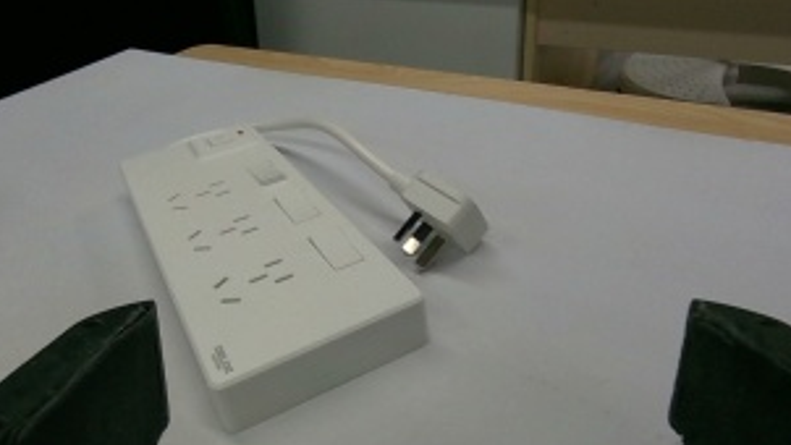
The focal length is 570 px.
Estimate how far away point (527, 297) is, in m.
0.246
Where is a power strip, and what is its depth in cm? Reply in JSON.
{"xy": [297, 304], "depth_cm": 21.9}
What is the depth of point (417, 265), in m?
0.262
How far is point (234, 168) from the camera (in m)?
0.318
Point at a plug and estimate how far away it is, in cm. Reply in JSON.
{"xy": [443, 223], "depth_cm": 25.1}
